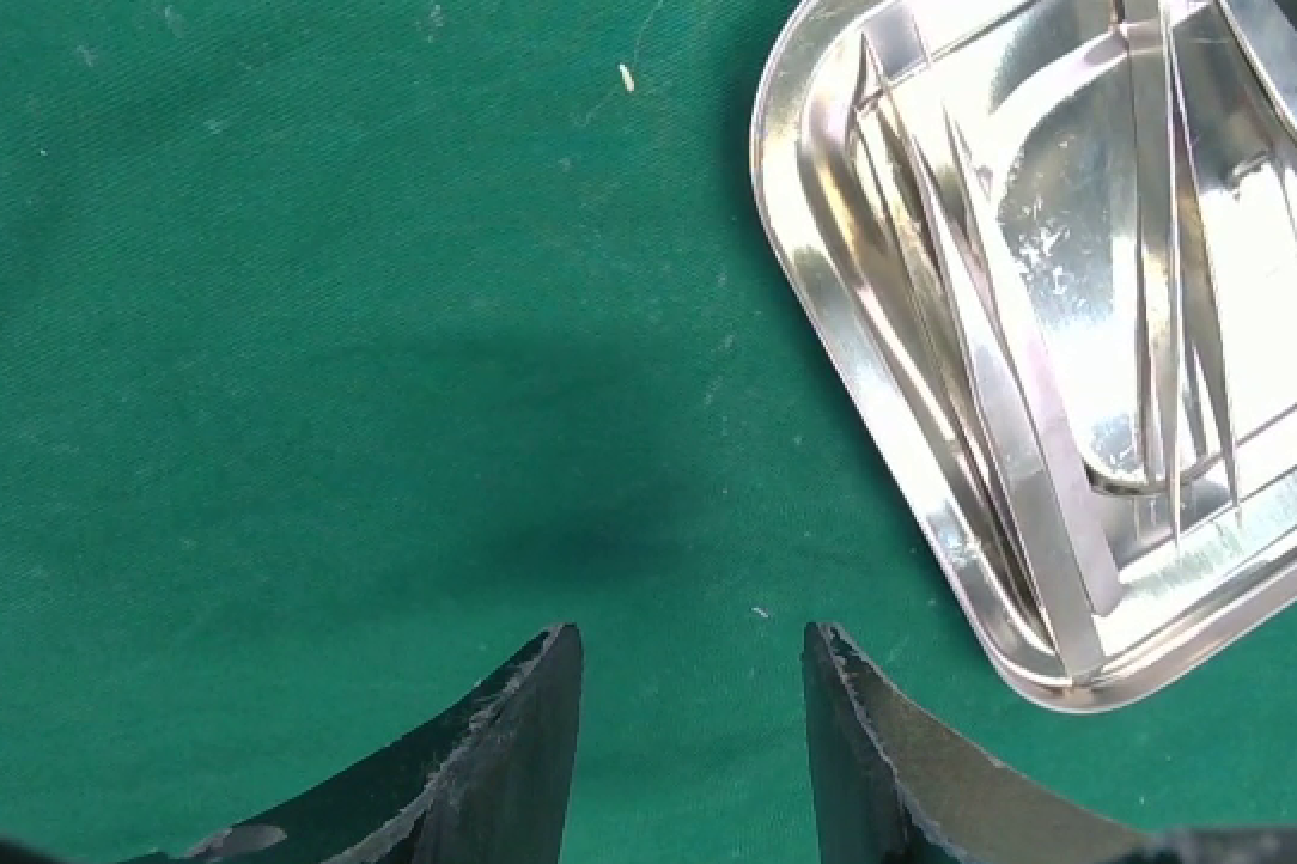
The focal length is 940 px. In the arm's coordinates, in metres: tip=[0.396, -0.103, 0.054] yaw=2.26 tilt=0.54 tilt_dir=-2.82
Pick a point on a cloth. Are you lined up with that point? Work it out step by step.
Cloth: at (391, 353)
Going straight down, the gripper lands at: (662, 548)
Offset right in the picture ≈ -0.046 m
Offset up in the picture ≈ 0.040 m
Picture right, in the arm's axes = (cos(yaw), sin(yaw)) = (cos(2.26), sin(2.26)) = (-0.636, 0.772)
Picture up, in the arm's axes = (-sin(yaw), cos(yaw)) = (-0.772, -0.636)
Move = offset right × picture right + offset up × picture up = -0.046 × (-0.636, 0.772) + 0.040 × (-0.772, -0.636) = (-0.002, -0.061) m
Target = tip + move = (0.396, -0.103) + (-0.002, -0.061) = (0.394, -0.164) m
Length of the move = √((-0.002)² + (-0.061)²) = 0.061 m
Lined up (within 0.02 m)? 0.061 ≥ 0.02, so no
